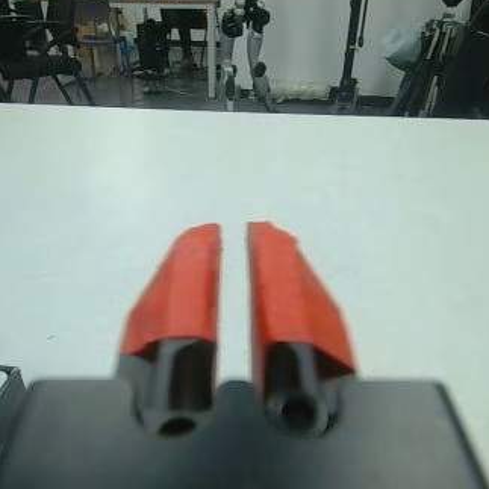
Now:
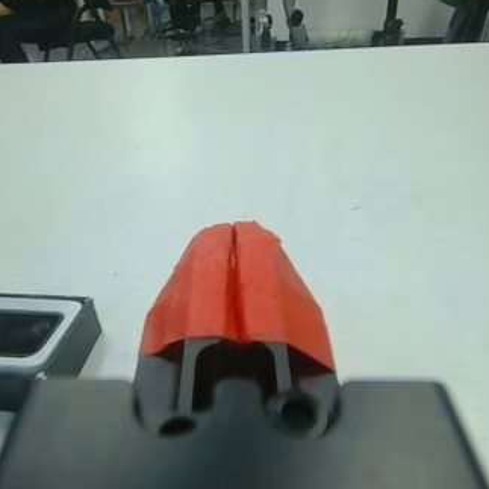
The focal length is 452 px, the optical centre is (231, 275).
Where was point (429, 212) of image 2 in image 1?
[357, 285]
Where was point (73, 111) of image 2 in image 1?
[26, 157]
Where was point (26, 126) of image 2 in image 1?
out of view
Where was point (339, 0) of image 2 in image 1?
[300, 56]
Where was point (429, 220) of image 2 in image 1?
[356, 293]
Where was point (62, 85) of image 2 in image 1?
[19, 129]
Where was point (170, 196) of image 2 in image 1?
[114, 255]
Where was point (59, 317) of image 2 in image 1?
out of view
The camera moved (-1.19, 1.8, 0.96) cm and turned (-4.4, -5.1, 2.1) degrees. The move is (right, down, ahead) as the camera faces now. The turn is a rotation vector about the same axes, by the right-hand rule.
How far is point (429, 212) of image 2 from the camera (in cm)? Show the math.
Same point in image 1: (357, 285)
Lens distortion: small
With the camera's turn undone = (357, 285) rotated by (4.4, 5.1, -2.1) degrees = (401, 245)
Shift in y = 245 − 212 = 33 px
Pixels from centre = 245 − 275 = -30 px
Depth = (focal length × move down − pixels from centre × move ahead) / shift = (452 × 1.8 − (-30) × 0.96) / 33 = (813.6 − (-28.8)) / 33 = 842.4 / 33 = 25.5 cm
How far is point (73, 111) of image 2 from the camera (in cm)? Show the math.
Same point in image 1: (26, 157)
Lens distortion: small
With the camera's turn undone = (26, 157) rotated by (4.4, 5.1, -2.1) degrees = (64, 131)
Shift in y = 131 − 111 = 20 px
Pixels from centre = 131 − 275 = -144 px
Depth = (focal length × move down − pixels from centre × move ahead) / shift = (452 × 1.8 − (-144) × 0.96) / 20 = (813.6 − (-138.24)) / 20 = 951.84 / 20 = 47.6 cm
